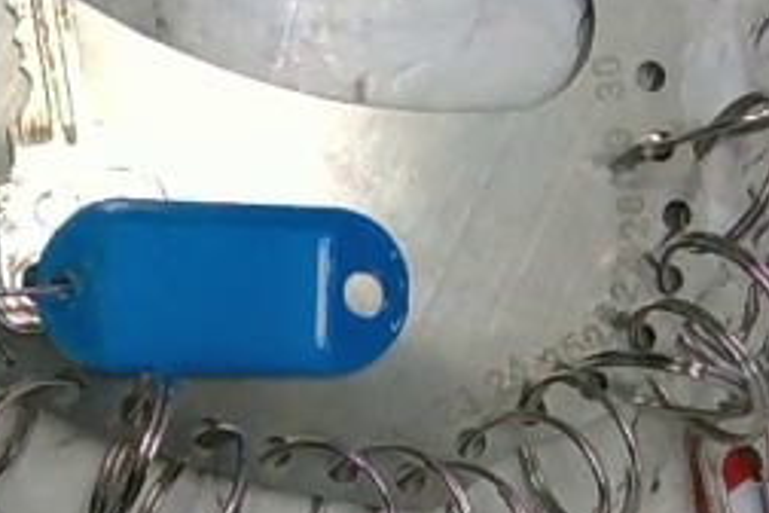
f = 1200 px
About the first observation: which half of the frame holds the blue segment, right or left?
Left
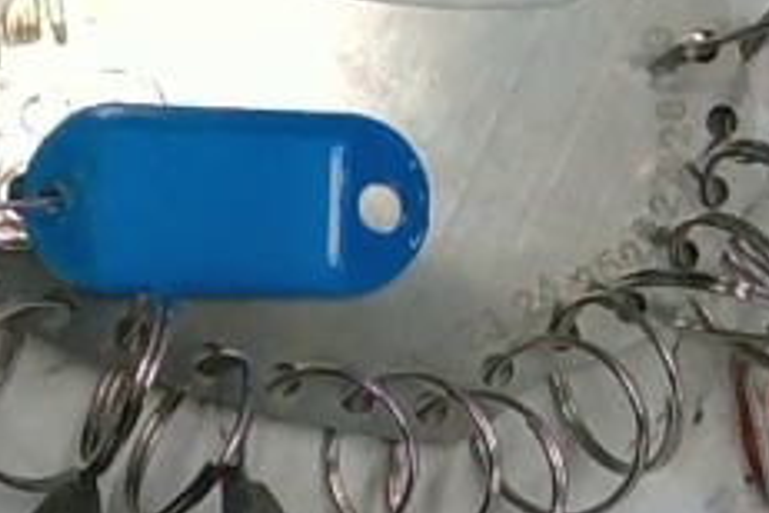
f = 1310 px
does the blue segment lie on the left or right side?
Left
